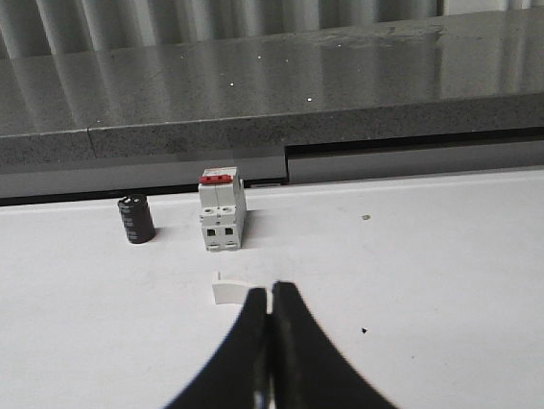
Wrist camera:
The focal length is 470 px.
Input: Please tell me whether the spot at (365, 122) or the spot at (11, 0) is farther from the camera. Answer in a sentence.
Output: The spot at (11, 0) is more distant.
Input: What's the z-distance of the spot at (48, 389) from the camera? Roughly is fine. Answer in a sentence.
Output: The spot at (48, 389) sits about 0.35 m away.
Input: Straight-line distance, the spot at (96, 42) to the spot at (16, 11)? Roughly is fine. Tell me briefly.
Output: 0.18 m or so.
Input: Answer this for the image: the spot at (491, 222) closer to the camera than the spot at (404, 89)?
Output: Yes.
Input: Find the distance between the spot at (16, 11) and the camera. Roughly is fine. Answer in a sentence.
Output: It's roughly 1.02 m from the lens.
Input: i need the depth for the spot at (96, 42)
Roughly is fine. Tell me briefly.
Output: Estimated at 1.03 m.
